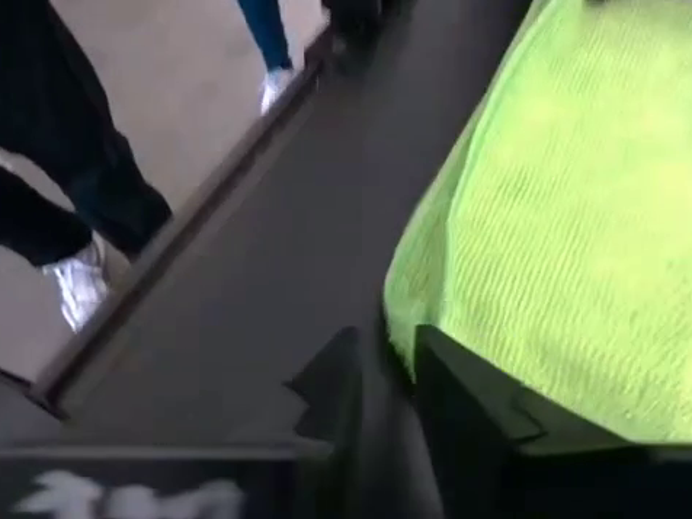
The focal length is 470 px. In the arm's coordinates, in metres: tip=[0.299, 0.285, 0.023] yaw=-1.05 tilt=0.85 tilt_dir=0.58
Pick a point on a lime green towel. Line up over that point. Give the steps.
Lime green towel: at (598, 259)
Where the gripper would land: (383, 382)
Gap right in the image ≈ 0.073 m
Gap up in the image ≈ 0.040 m
Image right, in the arm's axes = (cos(yaw), sin(yaw)) = (cos(-1.05), sin(-1.05)) = (0.498, -0.867)
Image up, in the arm's axes = (-sin(yaw), cos(yaw)) = (0.867, 0.498)
Move = gap right · image right + gap up · image up = 0.073 · (0.498, -0.867) + 0.040 · (0.867, 0.498) = (0.071, -0.043) m
New position = tip + move = (0.299, 0.285) + (0.071, -0.043) = (0.370, 0.242) m
Length of the move = √(0.071² + (-0.043)²) = 0.083 m
Lined up to begin with (within 0.02 m)? 0.083 ≥ 0.02, so no
